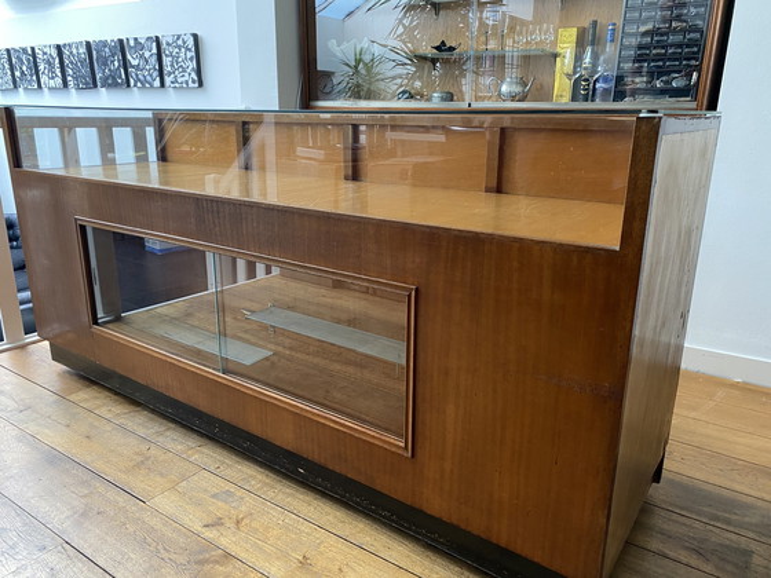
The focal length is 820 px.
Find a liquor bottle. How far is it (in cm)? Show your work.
Pixel: (588, 66)
Endpoints: (583, 101), (595, 21)
Apparent size = √((595 − 583)² + (101 − 21)²) = 81 px
Physical size ≈ 31.5 cm
Depth = focal length × physical size / apparent size = 820 × 31.5 / 81 = 318.9 cm
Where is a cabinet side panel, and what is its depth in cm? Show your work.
Pixel: (658, 318)
Endpoints: (609, 570), (691, 132)
Apparent size = √((691 − 609)² + (570 − 132)²) = 446 px
Physical size ≈ 91.9 cm
Depth = focal length × physical size / apparent size = 820 × 91.9 / 446 = 169.0 cm
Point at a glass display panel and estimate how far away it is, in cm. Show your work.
Pixel: (369, 164)
Endpoints: (22, 142), (622, 180)
Apparent size = √((622 − 22)² + (180 − 142)²) = 601 px
Physical size ≈ 147.6 cm
Depth = focal length × physical size / apparent size = 820 × 147.6 / 601 = 201.4 cm
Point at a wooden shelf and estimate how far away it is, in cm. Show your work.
Pixel: (384, 200)
Endpoints: (46, 171), (620, 229)
Apparent size = √((620 − 46)² + (229 − 171)²) = 577 px
Physical size ≈ 129.4 cm
Depth = focal length × physical size / apparent size = 820 × 129.4 / 577 = 183.9 cm
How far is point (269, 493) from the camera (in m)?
2.082
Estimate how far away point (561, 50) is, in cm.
327.1
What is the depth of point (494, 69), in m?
3.495
